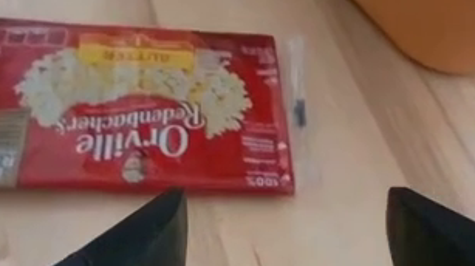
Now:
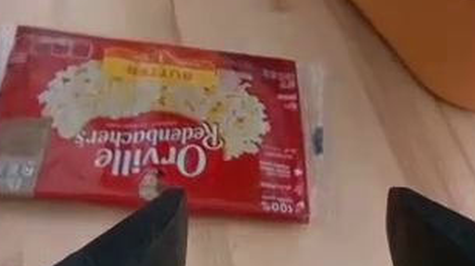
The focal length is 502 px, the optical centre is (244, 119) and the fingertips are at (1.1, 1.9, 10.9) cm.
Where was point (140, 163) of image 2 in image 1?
[122, 147]
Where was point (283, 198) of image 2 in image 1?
[268, 172]
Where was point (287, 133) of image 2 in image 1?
[268, 108]
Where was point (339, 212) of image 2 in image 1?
[325, 183]
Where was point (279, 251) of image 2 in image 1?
[266, 225]
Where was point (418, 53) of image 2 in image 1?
[396, 20]
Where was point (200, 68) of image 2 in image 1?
[177, 49]
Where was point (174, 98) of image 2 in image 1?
[152, 80]
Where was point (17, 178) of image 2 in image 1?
out of view
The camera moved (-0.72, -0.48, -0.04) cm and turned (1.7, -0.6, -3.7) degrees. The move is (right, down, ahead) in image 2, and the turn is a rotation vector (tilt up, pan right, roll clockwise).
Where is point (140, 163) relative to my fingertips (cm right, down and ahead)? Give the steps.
Match in image 1: (122, 147)
Lens distortion: small
With the camera's turn undone = (122, 147) rotated by (-1.7, 0.6, 3.7) degrees = (125, 154)
Disparity in x = 125 − 140 = -15 px
Pixels from centre = 125 − 244 = -119 px
Depth = (focal length × move right − pixels from centre × move ahead) ÷ disparity = (502 × (-0.72) − (-119) × (-0.04)) ÷ (-15) = (-361.44 − 4.76) ÷ (-15) = -366.2 ÷ (-15) = 24.4 cm
Right of the camera = (x − centre x) × depth ÷ focal length = (140 − 244) × 24.4 ÷ 502 = -5.1 cm
Down from the camera = (y − centre y) × depth ÷ focal length = (163 − 119) × 24.4 ÷ 502 = 2.1 cm
From the fingertips = (right, down, depth) − fingertips = (-5.1, 2.1, 24.4) − (1.1, 1.9, 10.9) = (-6.2, 0.2, 13.5) cm
If I closed now, would that point be between the fingertips? no
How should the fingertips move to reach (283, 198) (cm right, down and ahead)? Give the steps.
Match in image 1: (268, 172)
Lens distortion: small
With the camera's turn undone = (268, 172) rotated by (-1.7, 0.6, 3.7) degrees = (269, 189)
Disparity in x = 269 − 283 = -14 px
Pixels from centre = 269 − 244 = 25 px
Depth = (focal length × move right − pixels from centre × move ahead) ÷ disparity = (502 × (-0.72) − 25 × (-0.04)) ÷ (-14) = (-361.44 − (-1)) ÷ (-14) = -360.44 ÷ (-14) = 25.7 cm
Right of the camera = (x − centre x) × depth ÷ focal length = (283 − 244) × 25.7 ÷ 502 = 2.0 cm
Down from the camera = (y − centre y) × depth ÷ focal length = (198 − 119) × 25.7 ÷ 502 = 4.0 cm
From the fingertips = (right, down, depth) − fingertips = (2.0, 4.0, 25.7) − (1.1, 1.9, 10.9) = (0.9, 2.1, 14.8) cm
If I closed now, would that point be between the fingertips? no
